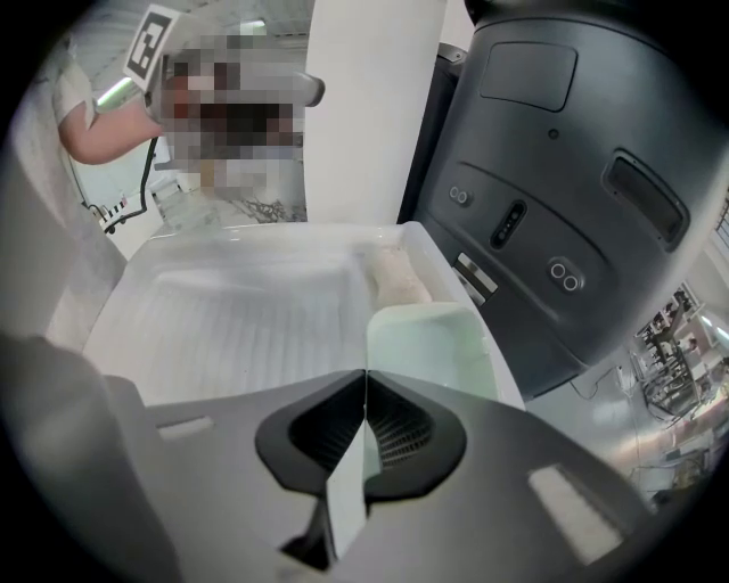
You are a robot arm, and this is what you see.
Prompt: Could you estimate how far the spot at (275, 137) is from the camera? Use m. Return JSON.
Response: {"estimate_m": 0.428}

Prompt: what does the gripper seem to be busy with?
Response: handling a pale green container

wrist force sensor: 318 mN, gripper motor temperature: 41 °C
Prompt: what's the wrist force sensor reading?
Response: 318 mN

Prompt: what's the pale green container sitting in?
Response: the white tray

Prompt: what depth is the spot at (340, 382) at
Use m. Return JSON.
Response: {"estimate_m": 0.087}

Prompt: Note to self: check how much farther the spot at (281, 188) is from the camera than the spot at (222, 319). Use m. Return JSON.
Response: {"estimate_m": 0.393}

Prompt: Find how much deeper the spot at (324, 183) is than the white basin near (227, 314) in this image. Use m. Return JSON.
Response: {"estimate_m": 0.160}

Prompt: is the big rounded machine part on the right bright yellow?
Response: no, it's dark grey

